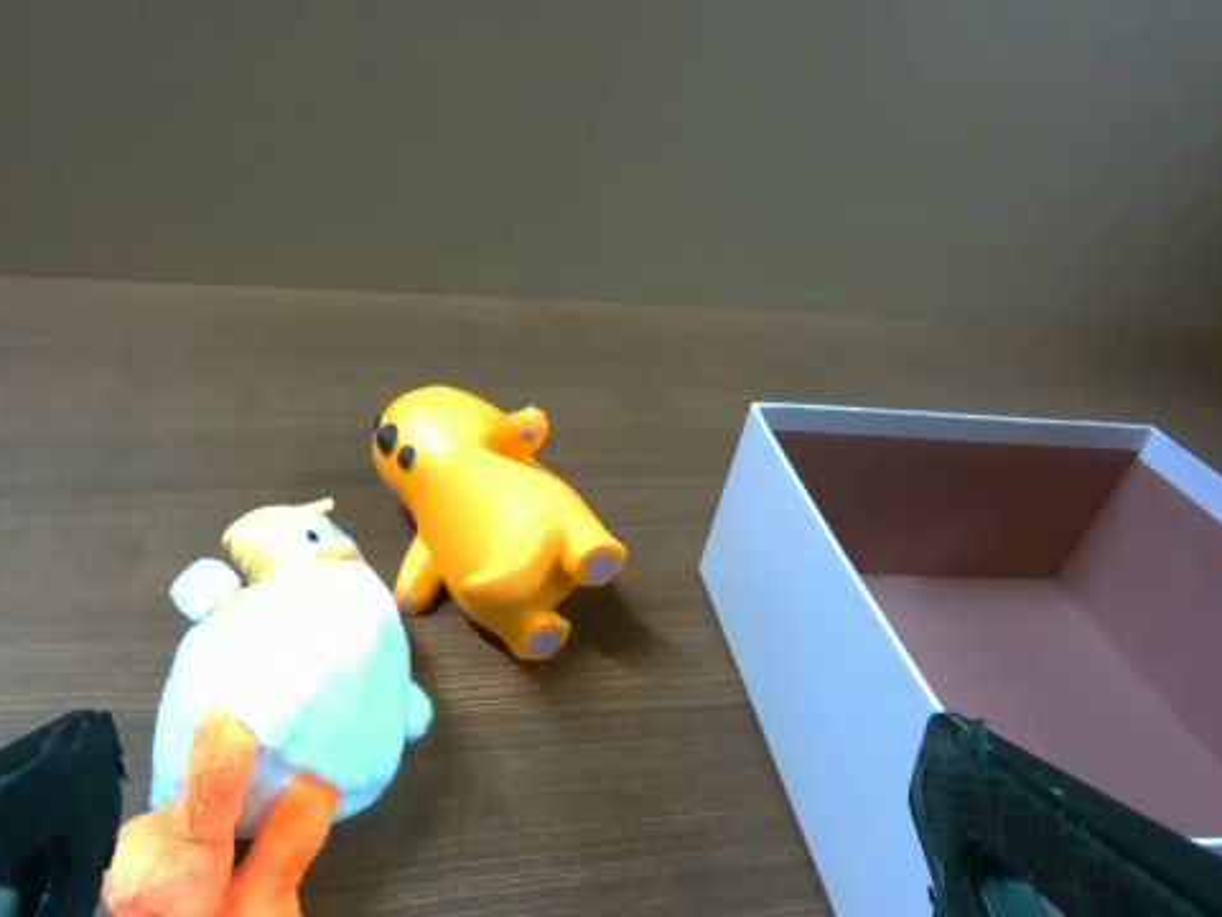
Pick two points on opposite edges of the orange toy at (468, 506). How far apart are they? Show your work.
Physical span ~ 13.0 cm
Opposite edges: (402, 395), (556, 651)
Span in the image = sqrt((556 - 402)**2 + (651 - 395)**2) = 299 px
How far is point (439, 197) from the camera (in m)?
0.575
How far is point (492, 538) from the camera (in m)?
0.311
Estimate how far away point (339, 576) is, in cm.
26.2
